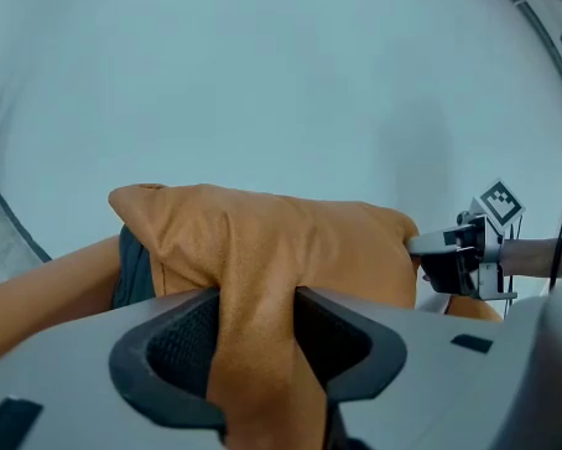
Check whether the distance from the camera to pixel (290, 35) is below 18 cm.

No.

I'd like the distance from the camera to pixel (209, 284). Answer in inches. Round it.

Roughly 4 in.

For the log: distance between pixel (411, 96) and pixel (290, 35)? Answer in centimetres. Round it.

Roughly 42 cm.

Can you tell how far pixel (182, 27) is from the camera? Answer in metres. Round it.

Roughly 0.33 m.

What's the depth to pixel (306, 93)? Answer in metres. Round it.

Roughly 0.43 m.

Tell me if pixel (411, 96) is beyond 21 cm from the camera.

Yes.

